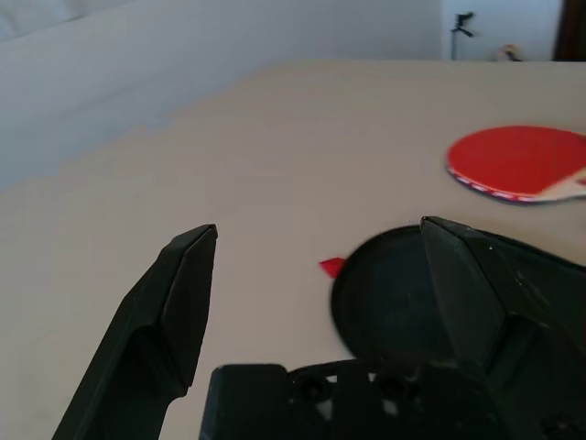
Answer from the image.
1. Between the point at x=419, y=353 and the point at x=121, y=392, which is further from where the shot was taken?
the point at x=419, y=353
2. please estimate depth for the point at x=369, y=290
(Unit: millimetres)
approximately 300mm
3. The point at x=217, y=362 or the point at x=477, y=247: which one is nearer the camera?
the point at x=477, y=247
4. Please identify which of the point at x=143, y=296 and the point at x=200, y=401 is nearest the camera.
the point at x=143, y=296
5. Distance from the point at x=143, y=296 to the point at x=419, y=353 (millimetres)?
approximately 215mm
